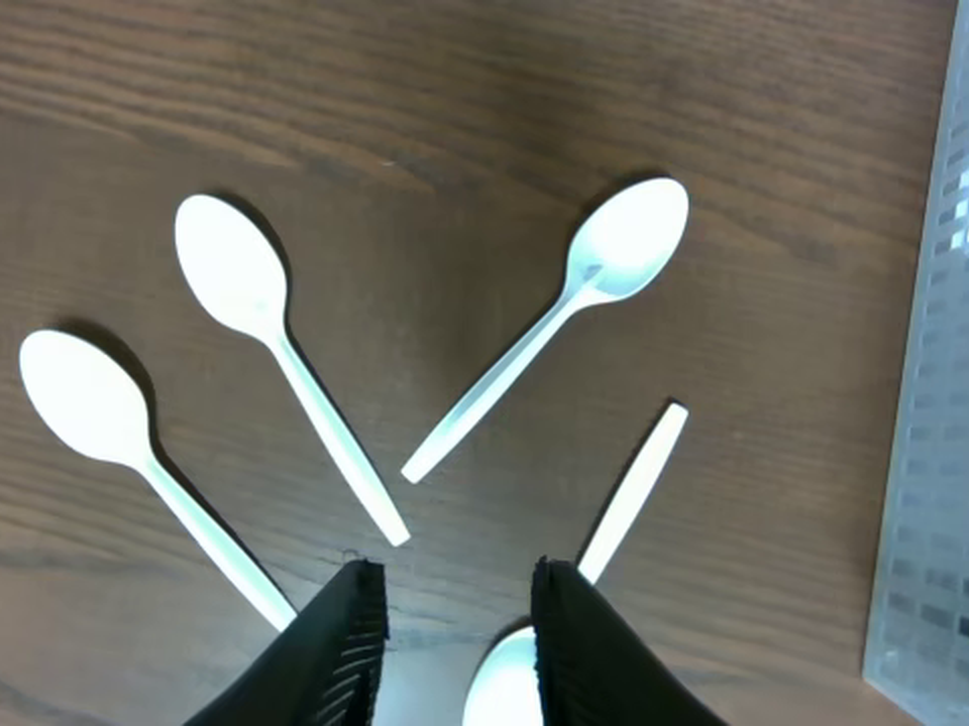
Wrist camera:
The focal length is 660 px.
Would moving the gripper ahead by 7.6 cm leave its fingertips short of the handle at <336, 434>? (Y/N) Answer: Y
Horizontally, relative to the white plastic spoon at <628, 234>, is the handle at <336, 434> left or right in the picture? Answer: left
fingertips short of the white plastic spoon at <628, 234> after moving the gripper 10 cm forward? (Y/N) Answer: Y
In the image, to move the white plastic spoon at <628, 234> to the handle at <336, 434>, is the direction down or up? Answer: down
